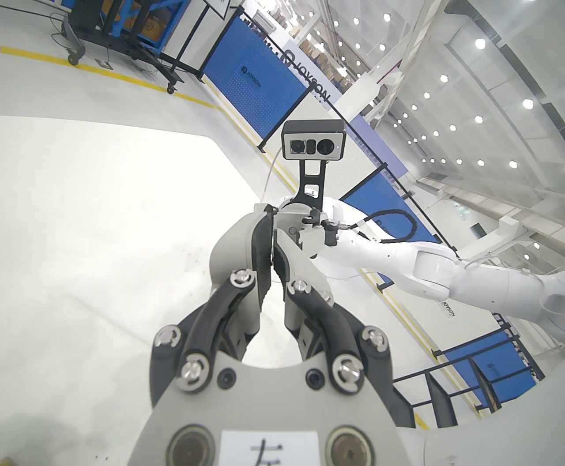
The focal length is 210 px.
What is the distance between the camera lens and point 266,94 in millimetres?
2895

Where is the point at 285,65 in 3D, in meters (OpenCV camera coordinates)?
(0.150, -2.218, 2.700)

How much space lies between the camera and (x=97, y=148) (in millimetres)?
358

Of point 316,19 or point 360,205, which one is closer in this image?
point 360,205

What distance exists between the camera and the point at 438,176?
6.082 metres

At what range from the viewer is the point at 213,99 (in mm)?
3003

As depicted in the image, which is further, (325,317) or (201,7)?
(201,7)

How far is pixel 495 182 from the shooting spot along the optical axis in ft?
15.718

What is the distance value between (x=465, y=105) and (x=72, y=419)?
627.9 centimetres

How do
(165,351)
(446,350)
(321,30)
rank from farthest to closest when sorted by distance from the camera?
(321,30) → (446,350) → (165,351)

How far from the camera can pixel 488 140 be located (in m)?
4.141

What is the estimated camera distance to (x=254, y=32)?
8.661 ft

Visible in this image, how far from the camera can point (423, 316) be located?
336.4 centimetres

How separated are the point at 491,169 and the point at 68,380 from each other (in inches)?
281.61

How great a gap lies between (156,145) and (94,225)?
0.894ft

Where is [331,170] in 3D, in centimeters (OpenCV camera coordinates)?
(80.3, -88.4, 292.5)

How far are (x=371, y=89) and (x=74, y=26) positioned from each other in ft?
14.618
